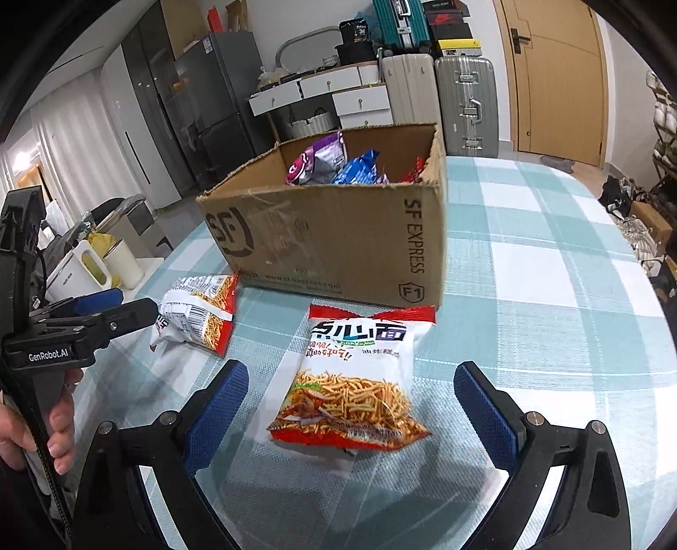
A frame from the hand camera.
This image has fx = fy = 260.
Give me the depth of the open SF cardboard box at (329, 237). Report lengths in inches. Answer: 6.9in
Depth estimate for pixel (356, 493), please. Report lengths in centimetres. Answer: 12.1cm
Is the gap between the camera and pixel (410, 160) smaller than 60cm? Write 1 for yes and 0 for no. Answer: 1
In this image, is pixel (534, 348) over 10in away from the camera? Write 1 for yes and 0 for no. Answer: 0
